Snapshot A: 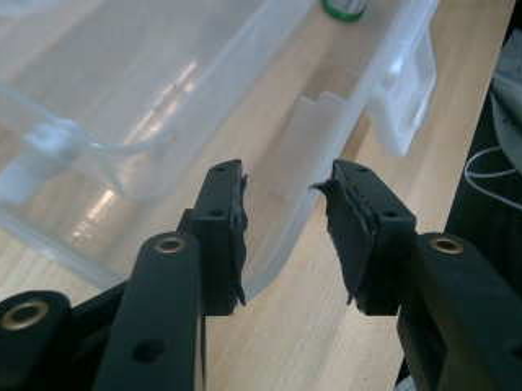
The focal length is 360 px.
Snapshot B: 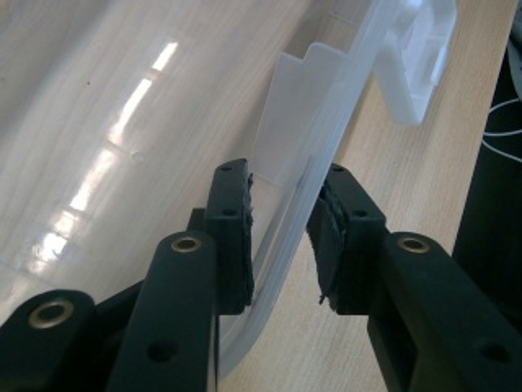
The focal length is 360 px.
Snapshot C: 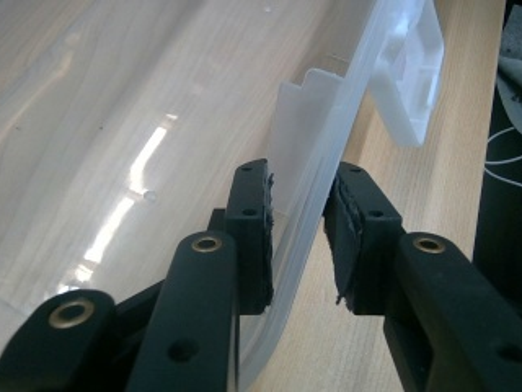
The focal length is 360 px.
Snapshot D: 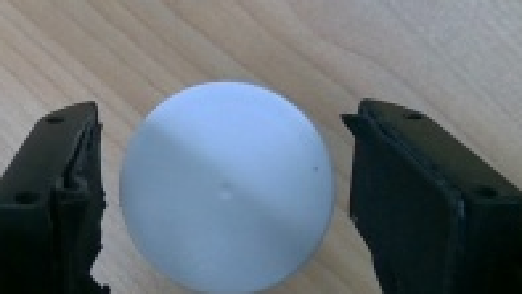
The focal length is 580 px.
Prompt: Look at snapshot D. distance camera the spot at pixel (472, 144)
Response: 16.8 cm

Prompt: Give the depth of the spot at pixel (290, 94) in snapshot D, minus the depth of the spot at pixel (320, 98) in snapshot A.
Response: -9.6 cm

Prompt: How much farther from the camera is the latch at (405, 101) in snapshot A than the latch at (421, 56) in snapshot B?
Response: 3.5 cm

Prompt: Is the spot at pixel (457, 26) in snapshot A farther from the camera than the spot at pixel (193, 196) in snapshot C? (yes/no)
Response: Yes

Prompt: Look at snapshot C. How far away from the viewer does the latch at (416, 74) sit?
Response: 15.6 cm

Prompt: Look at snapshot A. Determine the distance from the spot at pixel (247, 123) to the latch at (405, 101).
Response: 10.6 cm

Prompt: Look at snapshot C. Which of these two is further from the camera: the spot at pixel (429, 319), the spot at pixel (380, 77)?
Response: The spot at pixel (380, 77)

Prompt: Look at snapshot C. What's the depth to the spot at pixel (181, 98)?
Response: 21.6 cm

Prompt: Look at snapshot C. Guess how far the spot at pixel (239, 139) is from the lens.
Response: 20.7 cm

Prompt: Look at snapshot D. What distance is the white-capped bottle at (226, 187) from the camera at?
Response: 8.8 cm

